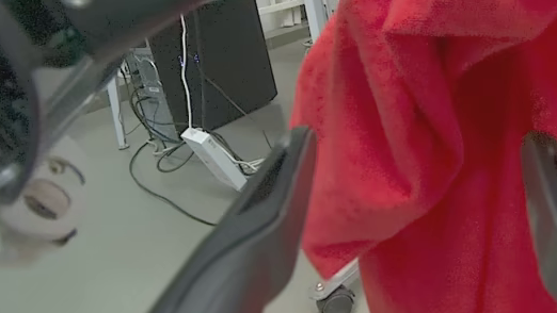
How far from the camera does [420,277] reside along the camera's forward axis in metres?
0.14

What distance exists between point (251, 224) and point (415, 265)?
0.07 m

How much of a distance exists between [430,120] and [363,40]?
0.02m

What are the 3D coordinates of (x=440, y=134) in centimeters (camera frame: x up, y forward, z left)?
(0.4, 10.9, -3.4)

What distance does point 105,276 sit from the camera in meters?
1.34

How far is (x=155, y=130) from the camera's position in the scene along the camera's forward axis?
2.08m

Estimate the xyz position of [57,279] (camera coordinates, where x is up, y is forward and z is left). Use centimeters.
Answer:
(-28.4, 140.9, 50.0)

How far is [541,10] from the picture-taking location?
0.08 meters

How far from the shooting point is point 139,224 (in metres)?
1.56

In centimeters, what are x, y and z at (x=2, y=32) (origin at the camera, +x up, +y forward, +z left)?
(1.9, 9.1, 4.1)

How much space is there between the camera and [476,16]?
80 mm

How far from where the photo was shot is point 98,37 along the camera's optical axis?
9.4cm

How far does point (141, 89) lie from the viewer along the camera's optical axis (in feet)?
6.74

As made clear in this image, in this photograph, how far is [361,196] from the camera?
0.12m

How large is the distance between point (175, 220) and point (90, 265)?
21.5cm
